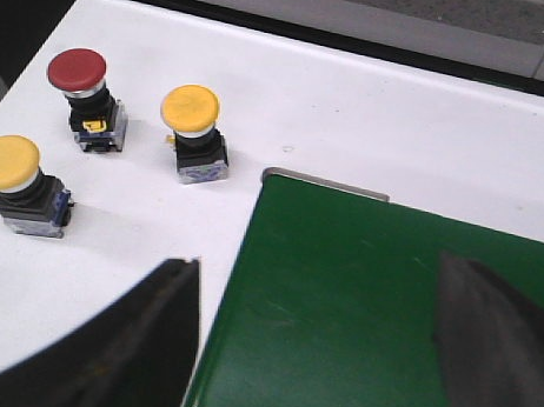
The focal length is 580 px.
Does a 3 in opening suffice to grasp the red button across its width? Answer: Yep
Length of the straight line joining the red button at (75, 69) and the yellow cap at (5, 164)? Answer in a sentence. Answer: The 3D distance between the red button at (75, 69) and the yellow cap at (5, 164) comes to 3.1 in.
What's the camera's distance to the red button? Answer in a sentence. Answer: The red button is at a depth of 15.2 in.
